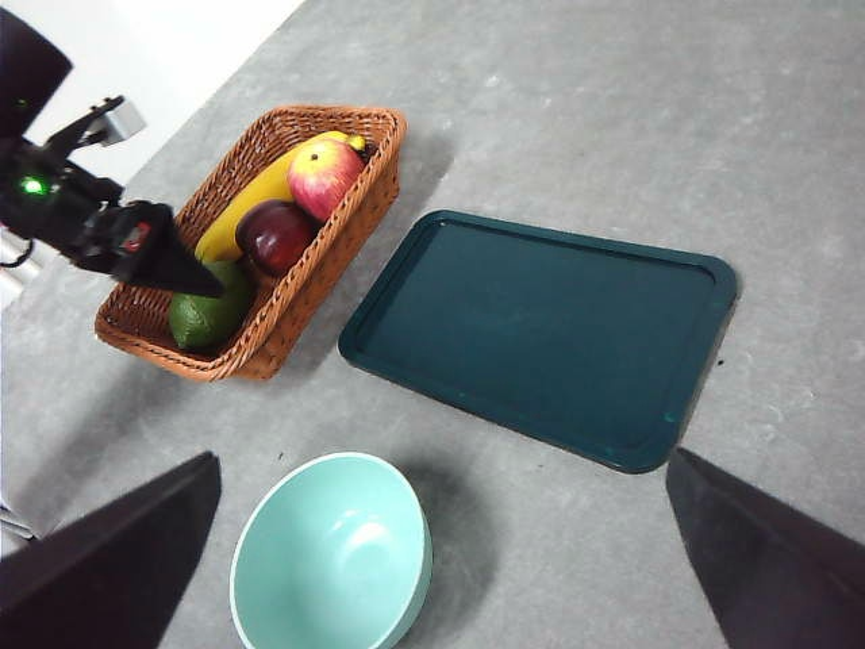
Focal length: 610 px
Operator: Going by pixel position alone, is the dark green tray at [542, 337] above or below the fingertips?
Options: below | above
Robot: above
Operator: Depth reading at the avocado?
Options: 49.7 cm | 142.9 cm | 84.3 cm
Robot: 49.7 cm
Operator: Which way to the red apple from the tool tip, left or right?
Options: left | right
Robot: left
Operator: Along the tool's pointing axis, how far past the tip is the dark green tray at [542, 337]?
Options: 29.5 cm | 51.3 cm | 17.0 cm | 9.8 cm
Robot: 29.5 cm
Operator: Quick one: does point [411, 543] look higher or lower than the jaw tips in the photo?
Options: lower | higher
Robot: lower
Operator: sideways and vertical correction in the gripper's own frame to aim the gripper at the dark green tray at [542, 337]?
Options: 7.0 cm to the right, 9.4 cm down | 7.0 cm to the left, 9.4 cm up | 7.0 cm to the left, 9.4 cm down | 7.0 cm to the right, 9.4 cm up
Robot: 7.0 cm to the right, 9.4 cm down
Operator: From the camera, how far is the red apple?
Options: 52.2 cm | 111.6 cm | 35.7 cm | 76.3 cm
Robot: 52.2 cm
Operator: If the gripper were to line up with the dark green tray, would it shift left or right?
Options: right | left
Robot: right
